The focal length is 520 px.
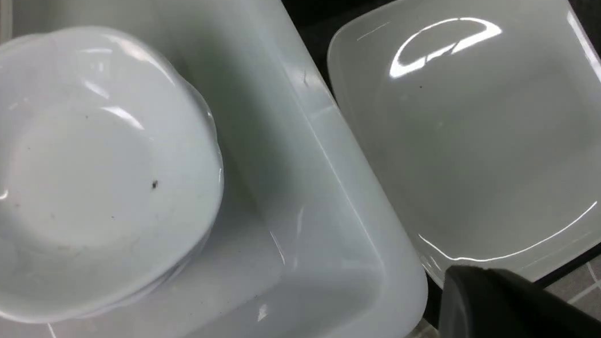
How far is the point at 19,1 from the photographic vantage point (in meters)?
0.372

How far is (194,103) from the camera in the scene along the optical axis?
0.814ft

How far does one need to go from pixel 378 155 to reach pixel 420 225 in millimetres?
61

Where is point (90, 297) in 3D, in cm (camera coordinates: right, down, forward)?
(-9.2, 5.7, 22.6)

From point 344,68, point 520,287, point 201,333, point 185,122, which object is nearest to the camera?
point 520,287

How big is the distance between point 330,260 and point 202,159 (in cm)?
9.9

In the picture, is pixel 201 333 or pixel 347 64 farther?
pixel 347 64

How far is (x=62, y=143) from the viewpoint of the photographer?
10.13 inches

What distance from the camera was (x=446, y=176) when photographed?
1.337ft

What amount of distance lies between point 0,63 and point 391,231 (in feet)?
0.653

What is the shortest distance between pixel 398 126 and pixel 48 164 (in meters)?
0.255

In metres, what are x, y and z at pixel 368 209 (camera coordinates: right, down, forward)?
(0.032, 0.019, 0.245)

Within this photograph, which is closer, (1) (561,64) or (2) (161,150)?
(2) (161,150)

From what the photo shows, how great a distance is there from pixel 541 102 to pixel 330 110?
0.269m

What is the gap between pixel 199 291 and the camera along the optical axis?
35.2cm

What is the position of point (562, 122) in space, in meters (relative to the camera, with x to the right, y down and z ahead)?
(0.221, -0.040, 0.443)

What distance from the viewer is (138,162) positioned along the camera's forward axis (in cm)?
26.0

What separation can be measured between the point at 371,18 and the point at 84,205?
27.2 cm

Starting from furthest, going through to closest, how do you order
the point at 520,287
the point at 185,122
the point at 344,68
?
the point at 344,68, the point at 185,122, the point at 520,287

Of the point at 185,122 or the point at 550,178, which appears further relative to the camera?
the point at 550,178

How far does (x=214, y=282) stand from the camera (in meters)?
0.356

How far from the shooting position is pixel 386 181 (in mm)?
392

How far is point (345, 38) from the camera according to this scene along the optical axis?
16.17 inches
